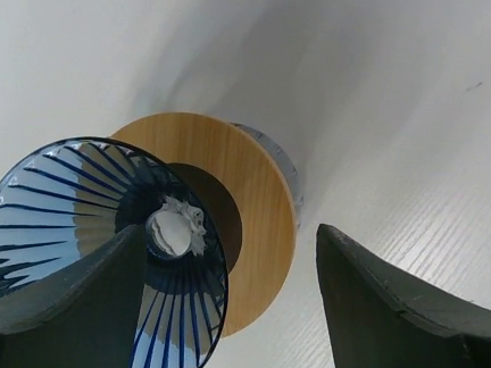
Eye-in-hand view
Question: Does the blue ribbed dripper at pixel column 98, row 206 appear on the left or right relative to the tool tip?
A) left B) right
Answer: A)

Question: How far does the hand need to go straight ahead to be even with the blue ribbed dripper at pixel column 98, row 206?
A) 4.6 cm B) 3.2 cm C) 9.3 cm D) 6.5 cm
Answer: B)

